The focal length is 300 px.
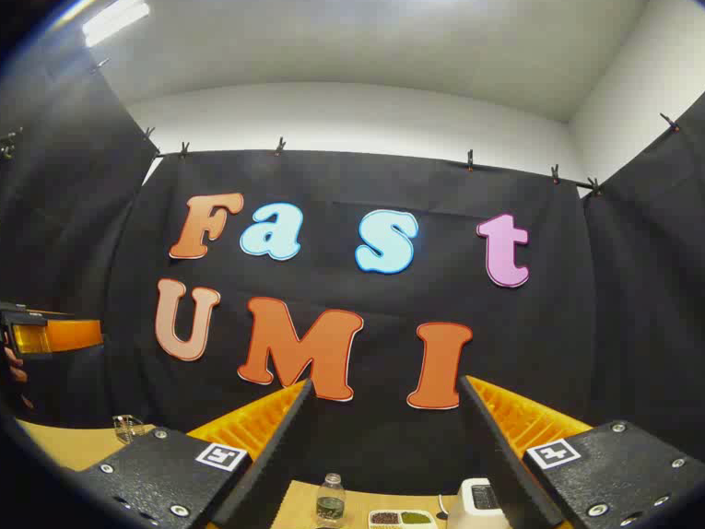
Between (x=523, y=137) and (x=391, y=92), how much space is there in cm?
131.6

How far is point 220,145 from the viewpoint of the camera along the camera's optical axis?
204.3 cm

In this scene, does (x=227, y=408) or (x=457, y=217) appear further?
(x=457, y=217)

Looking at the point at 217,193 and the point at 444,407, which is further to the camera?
the point at 217,193

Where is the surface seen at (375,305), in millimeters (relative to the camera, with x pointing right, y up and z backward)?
(64, -132, -823)

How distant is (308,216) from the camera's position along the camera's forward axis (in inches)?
37.33

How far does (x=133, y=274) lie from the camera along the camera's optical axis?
2.919 ft

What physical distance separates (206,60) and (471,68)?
8.077 feet

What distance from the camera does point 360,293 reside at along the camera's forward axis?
0.84 metres

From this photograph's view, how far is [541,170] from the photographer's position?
1.94m

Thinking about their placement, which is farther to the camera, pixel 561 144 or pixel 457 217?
pixel 561 144

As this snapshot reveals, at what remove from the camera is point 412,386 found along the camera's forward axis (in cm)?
73.6

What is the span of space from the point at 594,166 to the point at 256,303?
8.684 ft

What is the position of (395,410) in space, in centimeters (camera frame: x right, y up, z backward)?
(10.7, -45.5, -71.3)

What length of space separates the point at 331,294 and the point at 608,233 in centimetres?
108.1

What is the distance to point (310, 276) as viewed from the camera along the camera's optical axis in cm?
86.9

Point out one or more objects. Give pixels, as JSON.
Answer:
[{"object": "table", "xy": [71, 446]}, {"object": "small jar", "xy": [329, 499]}, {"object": "white appliance", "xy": [475, 511]}, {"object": "divided dish", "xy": [403, 522]}]

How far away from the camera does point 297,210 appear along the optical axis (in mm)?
952
